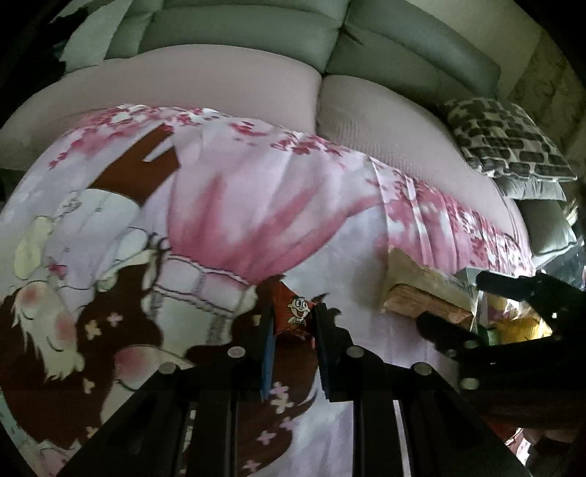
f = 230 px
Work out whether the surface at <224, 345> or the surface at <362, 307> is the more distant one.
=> My answer is the surface at <362, 307>.
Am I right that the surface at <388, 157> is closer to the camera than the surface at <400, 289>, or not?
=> no
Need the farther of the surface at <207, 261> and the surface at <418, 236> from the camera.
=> The surface at <418, 236> is further.
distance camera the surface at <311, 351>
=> The depth is 13.8 centimetres.
